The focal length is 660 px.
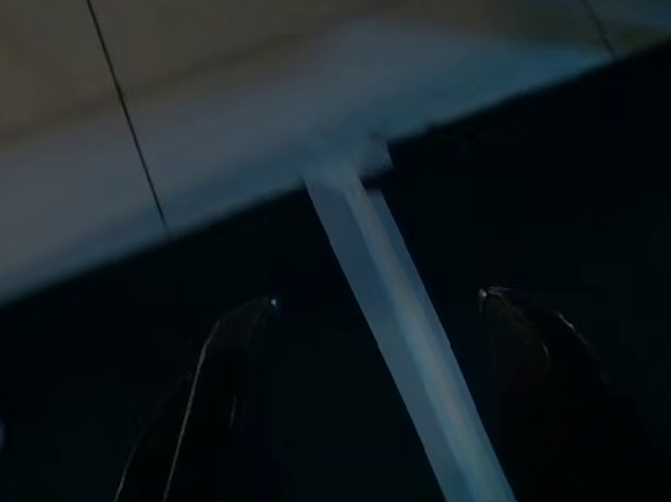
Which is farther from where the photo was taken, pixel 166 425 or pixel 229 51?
pixel 229 51

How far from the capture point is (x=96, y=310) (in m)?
0.520

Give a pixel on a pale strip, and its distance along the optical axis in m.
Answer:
[410, 363], 0.501 m

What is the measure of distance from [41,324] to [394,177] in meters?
0.314

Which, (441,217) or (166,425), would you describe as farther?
(441,217)

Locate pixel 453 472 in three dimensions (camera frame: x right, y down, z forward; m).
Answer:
(0.085, 0.160, 0.479)

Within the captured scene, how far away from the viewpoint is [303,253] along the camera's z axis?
53.0 cm

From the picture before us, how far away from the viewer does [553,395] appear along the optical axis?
8.2 centimetres

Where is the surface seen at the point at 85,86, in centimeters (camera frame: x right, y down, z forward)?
(-24.1, -15.8, 60.2)

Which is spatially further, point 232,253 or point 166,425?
point 232,253

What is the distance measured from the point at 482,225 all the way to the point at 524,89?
0.476ft

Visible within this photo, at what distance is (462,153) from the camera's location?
0.559 meters

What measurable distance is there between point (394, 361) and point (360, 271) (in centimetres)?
7.6

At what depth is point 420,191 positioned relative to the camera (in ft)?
1.793

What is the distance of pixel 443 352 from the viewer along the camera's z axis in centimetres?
50.4

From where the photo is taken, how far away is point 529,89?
0.585 meters

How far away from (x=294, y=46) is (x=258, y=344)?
0.554 metres

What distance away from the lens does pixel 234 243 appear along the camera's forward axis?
536mm
